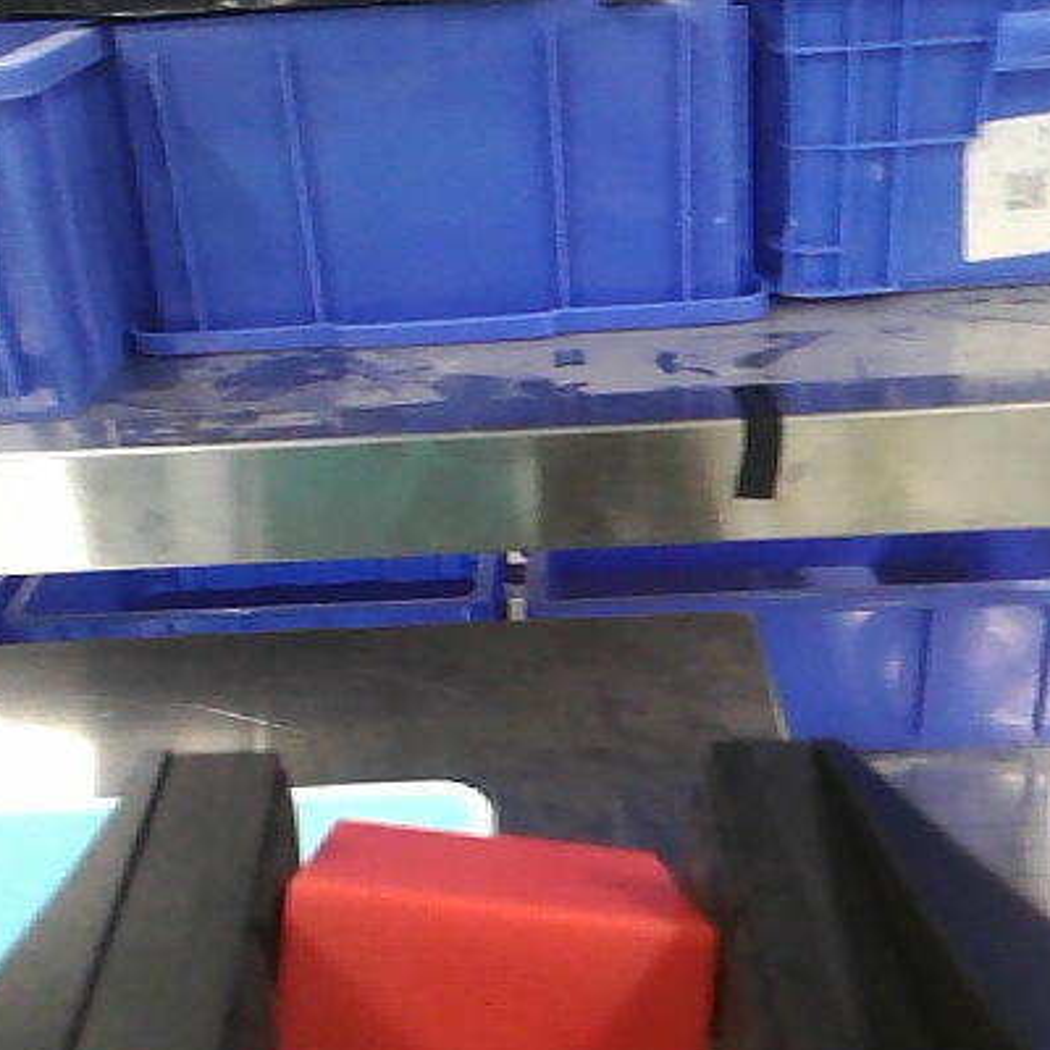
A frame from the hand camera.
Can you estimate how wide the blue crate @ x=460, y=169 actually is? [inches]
Somewhere near 6.8 in.
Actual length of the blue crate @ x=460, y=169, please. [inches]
Estimated 12.8 in.
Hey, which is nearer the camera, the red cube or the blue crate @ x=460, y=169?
Closer: the red cube
